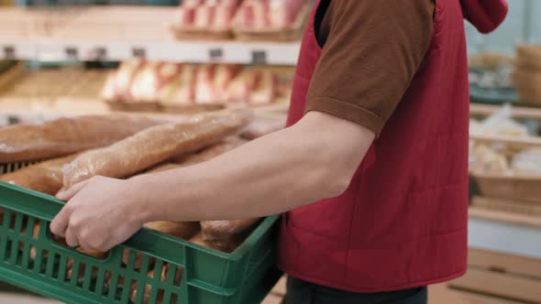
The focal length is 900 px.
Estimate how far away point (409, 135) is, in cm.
129.4
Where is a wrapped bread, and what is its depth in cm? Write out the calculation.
Pixel: (153, 147)
Edge pixels: (65, 175), (250, 116)
Span in the image = √((250 − 65)² + (175 − 116)²) = 194 px
Actual span ≈ 32.0 cm
Depth = focal length × actual span / span in the image = 900 × 32.0 / 194 = 148.5 cm
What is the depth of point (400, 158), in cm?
130.7
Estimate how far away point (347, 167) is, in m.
1.180
